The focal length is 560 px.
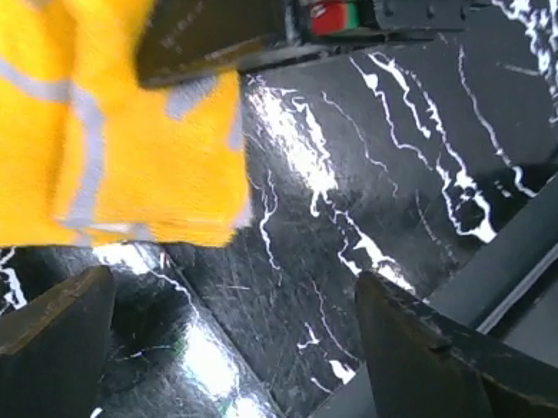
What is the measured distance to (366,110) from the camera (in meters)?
0.267

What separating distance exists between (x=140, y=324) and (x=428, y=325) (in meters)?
0.140

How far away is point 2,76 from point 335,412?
196 millimetres

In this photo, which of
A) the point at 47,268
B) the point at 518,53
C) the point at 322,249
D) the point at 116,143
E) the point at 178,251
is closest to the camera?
the point at 116,143

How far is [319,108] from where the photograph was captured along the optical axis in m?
0.257

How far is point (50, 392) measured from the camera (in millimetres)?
100

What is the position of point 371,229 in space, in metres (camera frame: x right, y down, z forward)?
(0.043, 0.010, 0.264)

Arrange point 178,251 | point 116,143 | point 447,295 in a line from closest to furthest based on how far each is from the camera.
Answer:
point 116,143
point 178,251
point 447,295

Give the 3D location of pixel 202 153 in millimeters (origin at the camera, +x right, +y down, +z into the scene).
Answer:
(-26, -18, 187)

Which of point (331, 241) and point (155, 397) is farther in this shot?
point (331, 241)

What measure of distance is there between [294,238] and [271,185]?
2.5 cm

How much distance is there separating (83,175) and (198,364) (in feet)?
0.301

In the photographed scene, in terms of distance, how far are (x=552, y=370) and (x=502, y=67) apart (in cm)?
24.9

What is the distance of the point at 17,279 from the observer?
0.658 feet

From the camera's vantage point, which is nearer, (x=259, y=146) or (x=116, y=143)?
(x=116, y=143)

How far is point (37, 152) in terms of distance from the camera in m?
0.197

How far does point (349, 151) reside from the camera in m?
0.262

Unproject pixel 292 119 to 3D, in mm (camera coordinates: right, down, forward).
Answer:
(6, -40, 251)

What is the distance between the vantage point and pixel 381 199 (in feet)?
0.876

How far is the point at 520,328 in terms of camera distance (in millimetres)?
294

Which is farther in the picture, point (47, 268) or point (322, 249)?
point (322, 249)

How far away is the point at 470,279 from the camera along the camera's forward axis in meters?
0.286

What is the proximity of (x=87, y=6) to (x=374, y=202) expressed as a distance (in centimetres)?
15.3
